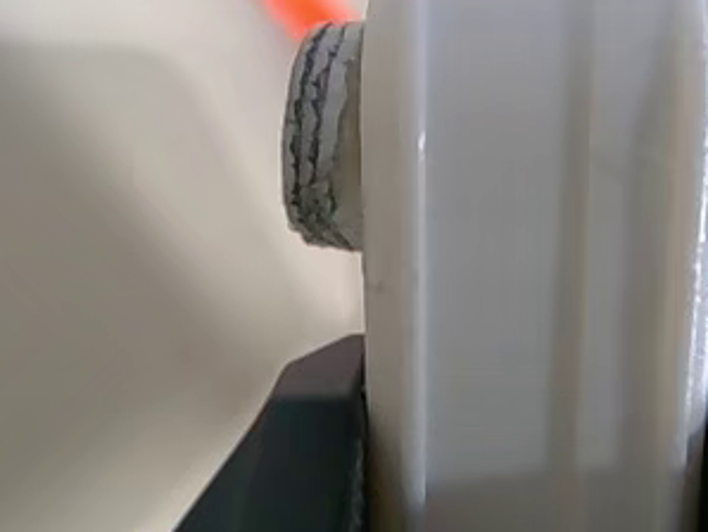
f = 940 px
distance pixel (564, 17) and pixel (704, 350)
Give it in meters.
0.026 m
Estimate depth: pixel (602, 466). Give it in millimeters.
66 mm
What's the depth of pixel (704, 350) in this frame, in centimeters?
6.6 cm
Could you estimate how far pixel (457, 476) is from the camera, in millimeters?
68 mm
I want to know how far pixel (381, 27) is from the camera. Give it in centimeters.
7.1 cm
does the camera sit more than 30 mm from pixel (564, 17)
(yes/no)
yes
